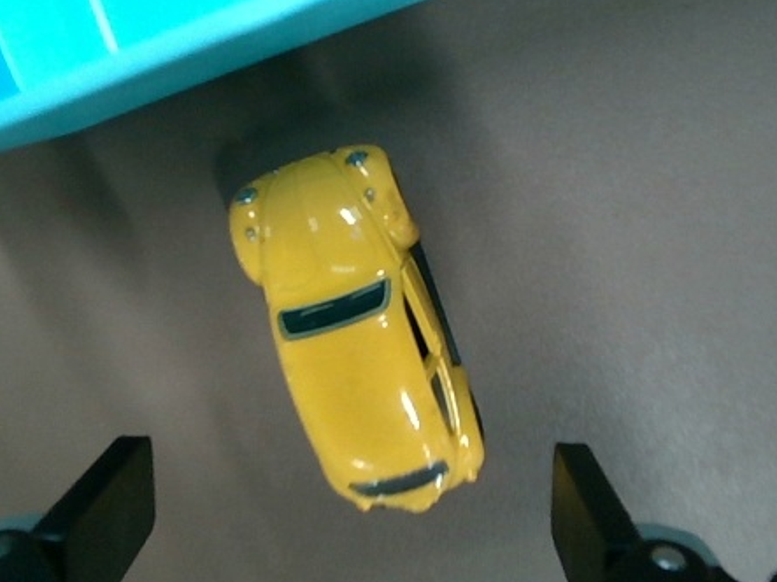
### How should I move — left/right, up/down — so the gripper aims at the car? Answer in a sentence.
To point right at the car, I need to shift 0.0 centimetres to the right and 3.6 centimetres up.

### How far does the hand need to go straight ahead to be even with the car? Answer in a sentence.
The gripper's remaining advance to be level with the car is 0.8 centimetres.

